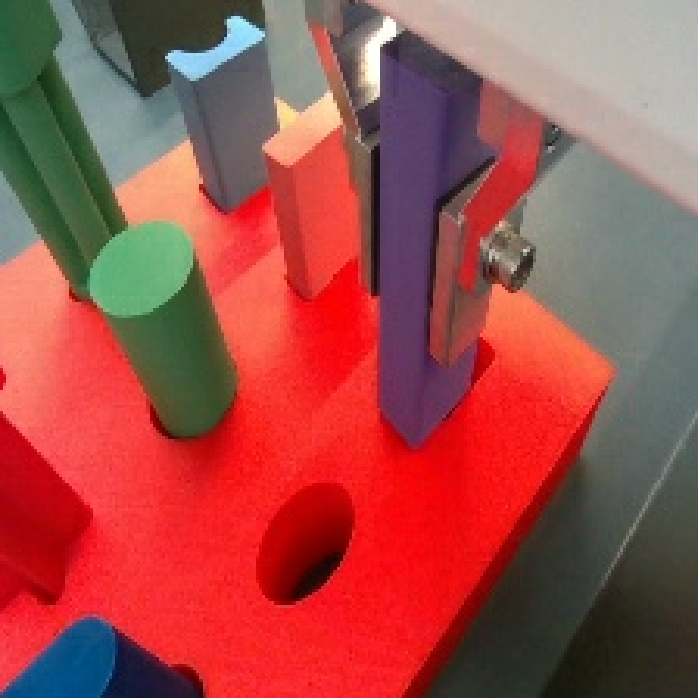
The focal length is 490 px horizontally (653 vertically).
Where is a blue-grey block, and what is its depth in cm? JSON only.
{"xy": [225, 91], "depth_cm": 21.0}
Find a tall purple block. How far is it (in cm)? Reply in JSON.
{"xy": [431, 141], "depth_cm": 10.8}
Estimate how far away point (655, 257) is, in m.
0.289
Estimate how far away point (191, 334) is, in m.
0.158
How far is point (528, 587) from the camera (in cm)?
20.5
